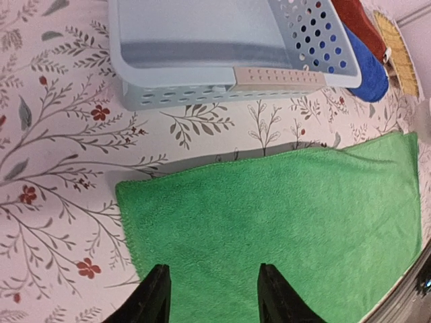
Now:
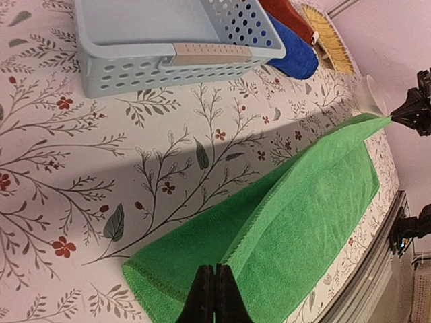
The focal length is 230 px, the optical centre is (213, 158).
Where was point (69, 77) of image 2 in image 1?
[107, 81]
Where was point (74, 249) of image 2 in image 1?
[98, 271]
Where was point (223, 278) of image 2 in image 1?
on the gripper
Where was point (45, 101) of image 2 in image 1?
[78, 109]
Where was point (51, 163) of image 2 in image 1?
[81, 181]
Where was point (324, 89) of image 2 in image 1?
[387, 112]
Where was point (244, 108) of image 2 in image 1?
[303, 132]
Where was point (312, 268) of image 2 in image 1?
[336, 307]
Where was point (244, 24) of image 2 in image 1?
[317, 35]
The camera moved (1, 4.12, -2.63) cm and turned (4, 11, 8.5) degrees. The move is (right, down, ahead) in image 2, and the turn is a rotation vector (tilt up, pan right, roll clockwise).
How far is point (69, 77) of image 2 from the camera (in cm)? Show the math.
Match in image 1: (107, 81)
Lens distortion: too large to triangulate
Depth ≈ 18.3 cm
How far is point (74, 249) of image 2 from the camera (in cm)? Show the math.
Match in image 1: (98, 271)
Lens distortion: too large to triangulate
Depth ≈ 15.4 cm
